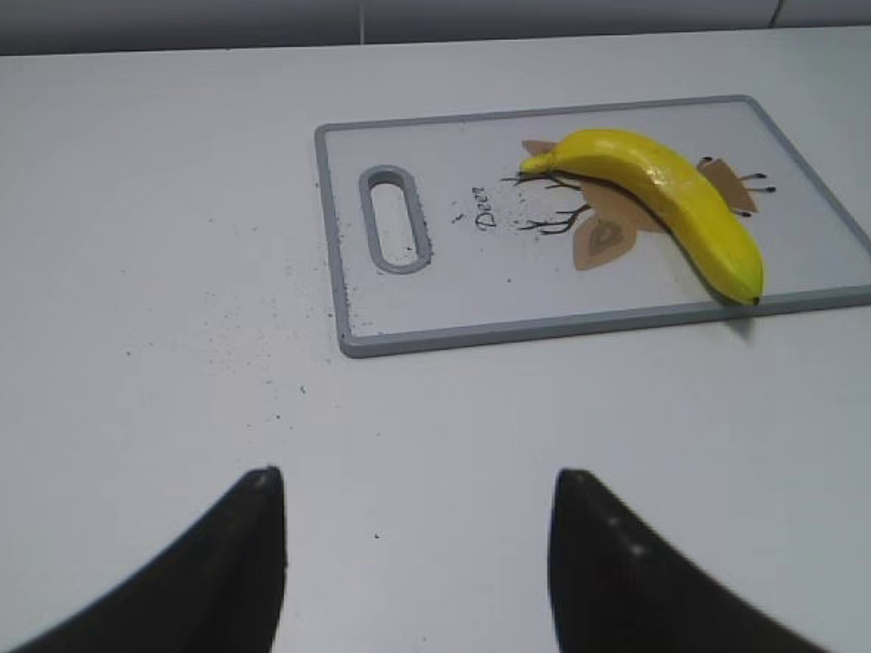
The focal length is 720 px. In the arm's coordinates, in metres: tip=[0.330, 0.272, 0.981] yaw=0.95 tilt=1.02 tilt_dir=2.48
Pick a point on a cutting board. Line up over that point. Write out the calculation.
Cutting board: at (417, 318)
Spot straight below the gripper: below the image
Gap right in the image ≈ 0.020 m
Gap up in the image ≈ 0.231 m
Image right, in the arm's axes = (cos(yaw), sin(yaw)) = (cos(0.95), sin(0.95)) = (0.582, 0.813)
Image up, in the arm's axes = (-sin(yaw), cos(yaw)) = (-0.813, 0.582)
Move = gap right × image right + gap up × image up = 0.020 × (0.582, 0.813) + 0.231 × (-0.813, 0.582) = (-0.176, 0.151) m
New position = tip + move = (0.330, 0.272) + (-0.176, 0.151) = (0.154, 0.423) m
Distance to move = √((-0.176)² + 0.151²) = 0.232 m
Lined up before moving (within 0.02 m)? 0.232 ≥ 0.02, so no
